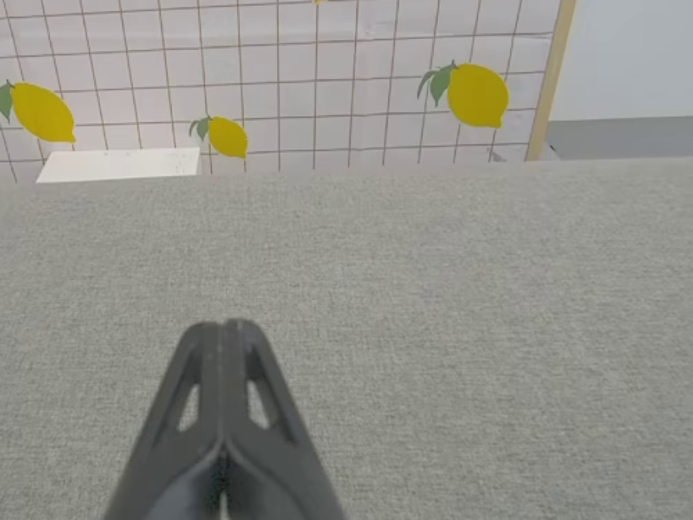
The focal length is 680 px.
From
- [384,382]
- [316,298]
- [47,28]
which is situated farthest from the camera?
[47,28]

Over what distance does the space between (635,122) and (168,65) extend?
769 mm

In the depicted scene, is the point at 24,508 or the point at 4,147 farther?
the point at 4,147

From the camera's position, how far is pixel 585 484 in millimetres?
253

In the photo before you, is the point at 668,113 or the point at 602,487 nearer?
the point at 602,487

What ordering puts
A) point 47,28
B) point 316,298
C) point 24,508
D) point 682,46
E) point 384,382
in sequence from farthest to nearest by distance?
point 682,46, point 47,28, point 316,298, point 384,382, point 24,508

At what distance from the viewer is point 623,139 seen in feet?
4.058

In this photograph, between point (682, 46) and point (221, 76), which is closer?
point (221, 76)

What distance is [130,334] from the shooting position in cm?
30.1

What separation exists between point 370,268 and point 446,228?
2.40 inches

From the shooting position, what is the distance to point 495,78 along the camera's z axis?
96.0cm

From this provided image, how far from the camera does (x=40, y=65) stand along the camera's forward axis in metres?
0.860

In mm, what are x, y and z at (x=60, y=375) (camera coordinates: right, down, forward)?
(-124, 50, 277)

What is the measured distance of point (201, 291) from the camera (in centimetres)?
33.0

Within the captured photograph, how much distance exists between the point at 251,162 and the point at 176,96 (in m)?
0.145

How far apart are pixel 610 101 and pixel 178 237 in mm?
988

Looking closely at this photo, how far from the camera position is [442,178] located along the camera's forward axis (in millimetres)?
453

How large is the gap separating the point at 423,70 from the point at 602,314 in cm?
66.6

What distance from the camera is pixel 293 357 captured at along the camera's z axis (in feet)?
0.966

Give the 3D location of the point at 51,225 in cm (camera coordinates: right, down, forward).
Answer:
(-17.7, -2.2, 38.5)

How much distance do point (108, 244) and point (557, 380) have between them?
0.768 ft

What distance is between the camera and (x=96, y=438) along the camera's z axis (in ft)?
0.821

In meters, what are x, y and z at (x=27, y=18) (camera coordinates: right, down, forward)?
(-0.408, -0.316, 0.821)
